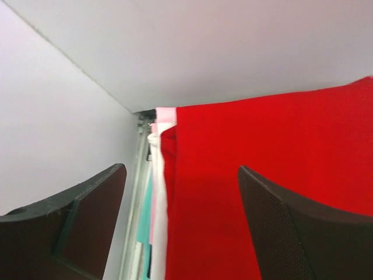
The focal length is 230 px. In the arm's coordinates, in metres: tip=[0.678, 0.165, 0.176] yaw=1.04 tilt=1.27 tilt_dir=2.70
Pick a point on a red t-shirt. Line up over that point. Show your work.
Red t-shirt: pixel (274, 175)
Where the gripper would land: (202, 189)
Offset right in the picture ≈ 0.065 m
Offset up in the picture ≈ 0.009 m
Picture right, in the arm's axes = (cos(yaw), sin(yaw)) = (cos(1.04), sin(1.04)) = (0.506, 0.862)
Picture up, in the arm's axes = (-sin(yaw), cos(yaw)) = (-0.862, 0.506)
Move = offset right × picture right + offset up × picture up = 0.065 × (0.506, 0.862) + 0.009 × (-0.862, 0.506) = (0.025, 0.061) m
Target = tip + move = (0.678, 0.165) + (0.025, 0.061) = (0.703, 0.226) m
Distance to move = √(0.025² + 0.061²) = 0.066 m
Lined up already (within 0.02 m)? 0.066 ≥ 0.02, so no
